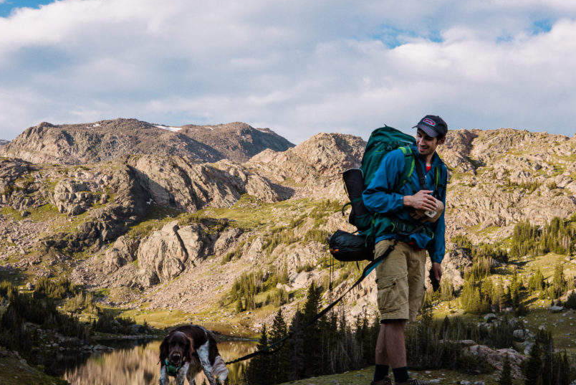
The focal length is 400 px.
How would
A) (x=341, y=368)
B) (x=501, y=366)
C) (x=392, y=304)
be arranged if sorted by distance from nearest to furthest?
(x=392, y=304) < (x=501, y=366) < (x=341, y=368)

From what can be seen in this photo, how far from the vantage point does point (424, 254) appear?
26.9 ft

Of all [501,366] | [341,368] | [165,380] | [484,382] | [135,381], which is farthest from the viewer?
[135,381]

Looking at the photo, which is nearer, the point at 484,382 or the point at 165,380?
the point at 165,380

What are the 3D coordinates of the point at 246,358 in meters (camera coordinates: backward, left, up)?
(-10.77, 1.12, -4.48)

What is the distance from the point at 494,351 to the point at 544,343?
2089cm

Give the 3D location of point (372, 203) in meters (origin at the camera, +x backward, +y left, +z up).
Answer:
(-7.54, -1.60, -0.22)

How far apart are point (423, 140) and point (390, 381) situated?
5475 millimetres

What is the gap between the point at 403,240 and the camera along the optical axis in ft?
24.9

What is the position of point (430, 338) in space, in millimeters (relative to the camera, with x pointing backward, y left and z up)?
(-58698, -21295, -21647)

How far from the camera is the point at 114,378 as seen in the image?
253 ft

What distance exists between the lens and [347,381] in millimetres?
39818

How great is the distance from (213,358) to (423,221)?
8.79 m

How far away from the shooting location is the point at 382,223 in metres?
7.71

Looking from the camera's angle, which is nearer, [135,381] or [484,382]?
[484,382]

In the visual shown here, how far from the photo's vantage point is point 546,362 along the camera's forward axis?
165 ft

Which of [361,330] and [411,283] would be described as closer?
[411,283]

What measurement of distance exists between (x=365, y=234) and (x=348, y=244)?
42 cm

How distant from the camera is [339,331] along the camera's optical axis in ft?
248

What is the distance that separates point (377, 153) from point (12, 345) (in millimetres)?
94803

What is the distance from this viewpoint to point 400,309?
729cm

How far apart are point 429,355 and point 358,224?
55720 mm

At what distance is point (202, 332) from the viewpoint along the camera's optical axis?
13.2 meters
